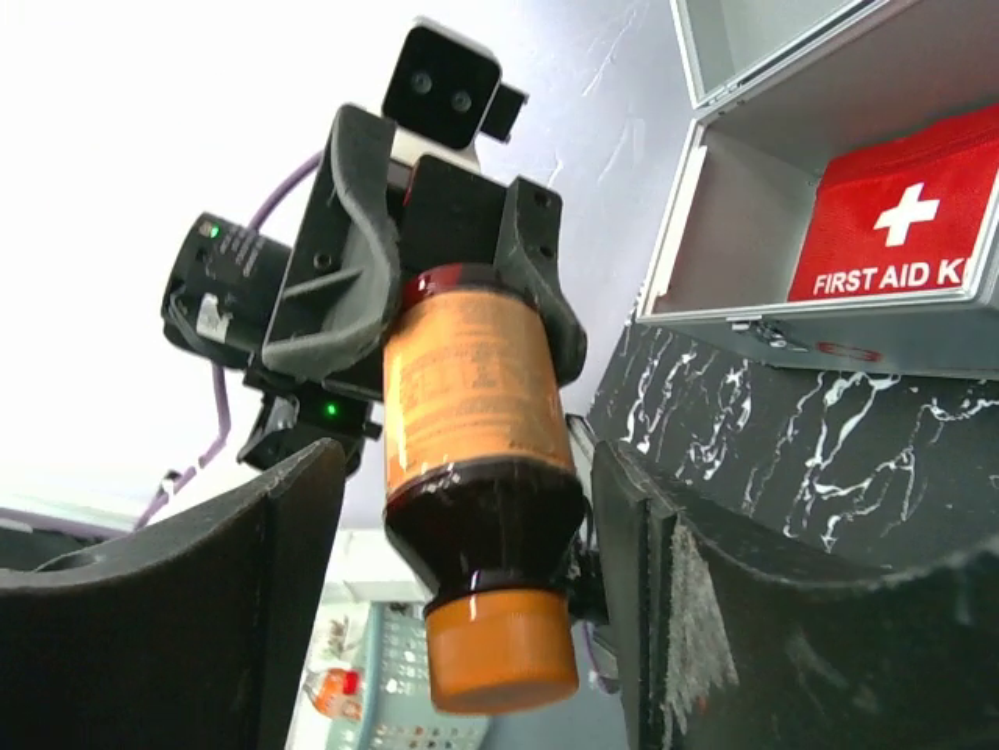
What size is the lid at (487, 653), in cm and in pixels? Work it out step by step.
Real span ≈ 2.6 cm
Edges: (429, 662), (570, 641)
Span in the image = √((570 − 429)² + (662 − 641)²) = 143 px
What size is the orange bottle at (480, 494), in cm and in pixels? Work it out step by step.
Real span ≈ 10.1 cm
Edges: (426, 272), (533, 706)
Span in the image = √((533 − 426)² + (706 − 272)²) = 447 px
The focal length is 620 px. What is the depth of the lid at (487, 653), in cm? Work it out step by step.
Depth = focal length × real span ÷ span in the image = 620 × 2.6 ÷ 143 = 11.3 cm
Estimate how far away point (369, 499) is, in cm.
78.5
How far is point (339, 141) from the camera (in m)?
0.21
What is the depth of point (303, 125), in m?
0.64
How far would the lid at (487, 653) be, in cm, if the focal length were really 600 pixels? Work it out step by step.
Depth = focal length × real span ÷ span in the image = 600 × 2.6 ÷ 143 = 10.9 cm
